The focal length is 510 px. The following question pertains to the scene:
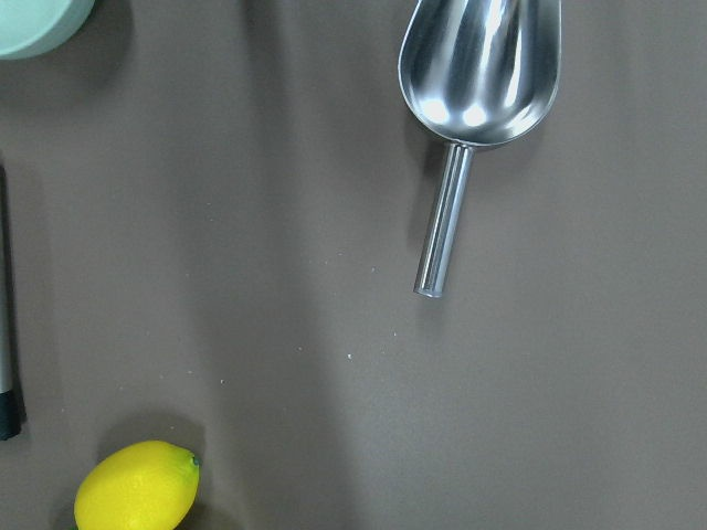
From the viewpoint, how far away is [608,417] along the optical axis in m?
0.376

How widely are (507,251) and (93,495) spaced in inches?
12.98

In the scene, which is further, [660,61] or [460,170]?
[660,61]

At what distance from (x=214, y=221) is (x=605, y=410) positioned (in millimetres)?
319

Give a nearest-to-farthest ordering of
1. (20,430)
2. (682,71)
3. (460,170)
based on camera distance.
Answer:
(460,170) → (682,71) → (20,430)

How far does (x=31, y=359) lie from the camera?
39.0 cm

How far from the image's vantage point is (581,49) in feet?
1.158

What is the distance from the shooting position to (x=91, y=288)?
15.09 inches

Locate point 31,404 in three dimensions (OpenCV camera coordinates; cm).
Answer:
(-25.0, 10.9, 39.4)

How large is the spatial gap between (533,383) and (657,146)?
19.0 centimetres

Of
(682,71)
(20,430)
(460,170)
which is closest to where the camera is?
(460,170)

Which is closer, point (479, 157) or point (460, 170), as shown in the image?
point (460, 170)

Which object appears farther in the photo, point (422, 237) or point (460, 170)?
point (422, 237)

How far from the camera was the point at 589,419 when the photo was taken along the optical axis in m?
0.377

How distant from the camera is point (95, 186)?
0.376 m

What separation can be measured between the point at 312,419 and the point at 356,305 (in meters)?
0.093

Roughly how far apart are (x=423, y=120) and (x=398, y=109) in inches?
1.74

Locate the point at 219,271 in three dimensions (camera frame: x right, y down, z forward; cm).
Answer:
(-10.0, 0.6, 37.8)

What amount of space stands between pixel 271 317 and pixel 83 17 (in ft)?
0.788

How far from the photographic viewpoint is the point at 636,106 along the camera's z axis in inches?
13.97

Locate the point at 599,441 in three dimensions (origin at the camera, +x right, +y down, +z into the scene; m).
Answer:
(0.181, 0.132, 0.378)

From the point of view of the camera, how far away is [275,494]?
39.3 cm

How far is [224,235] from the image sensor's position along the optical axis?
37.5 cm
